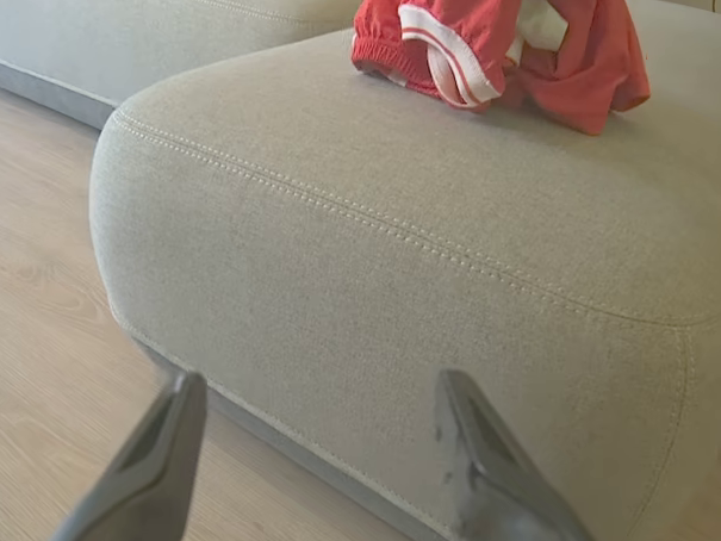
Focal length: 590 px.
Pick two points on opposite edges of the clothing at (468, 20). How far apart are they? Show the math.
Physical size ≈ 21.3 cm
Opposite edges: (354, 20), (632, 20)
Size in pixels = 632 - 354 = 278 px
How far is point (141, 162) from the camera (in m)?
0.50
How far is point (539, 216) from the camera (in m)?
0.37
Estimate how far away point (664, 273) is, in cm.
35.0
